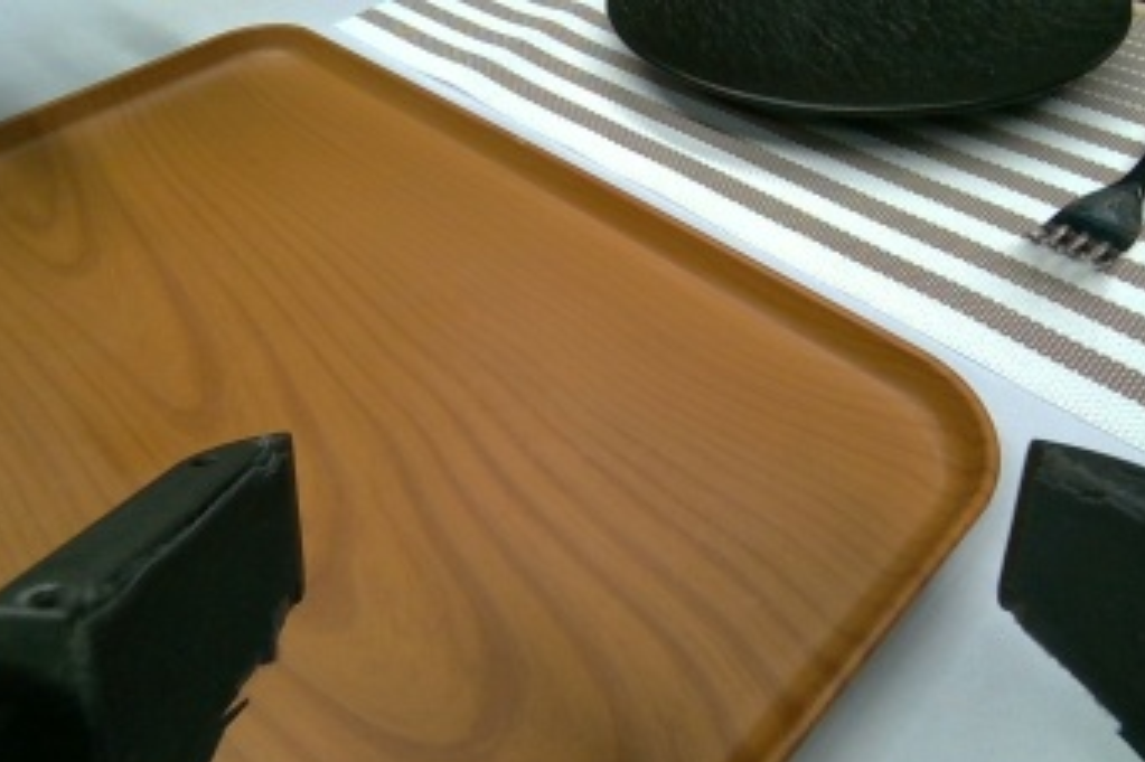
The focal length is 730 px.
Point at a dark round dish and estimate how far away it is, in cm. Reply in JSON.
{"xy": [794, 58], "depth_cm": 30.5}
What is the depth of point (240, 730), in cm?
15.1
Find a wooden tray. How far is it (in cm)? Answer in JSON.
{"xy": [649, 478], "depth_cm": 18.3}
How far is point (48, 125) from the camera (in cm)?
31.6
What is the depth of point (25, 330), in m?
0.238
